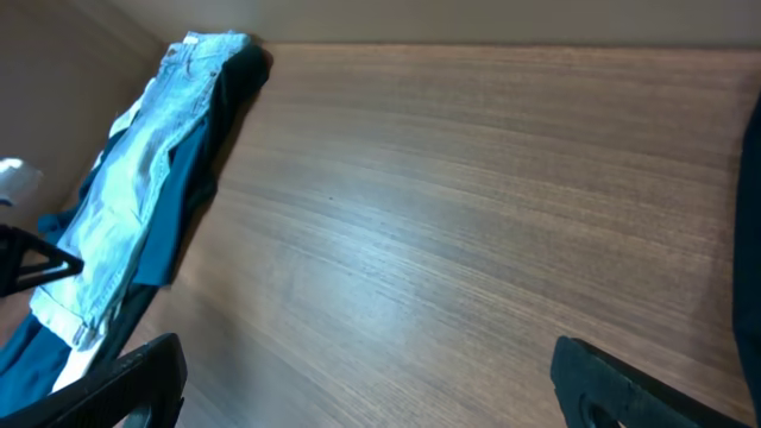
Operator: In the direction the fingers point, how far is the black garment at (x=746, y=310) ahead of the jaws (cm)?
Robot: Approximately 10.7 centimetres
Operator: What's the horizontal offset of the black garment at (x=746, y=310) from the tool tip in this view (cm)?
Robot: Right by 21.2 centimetres
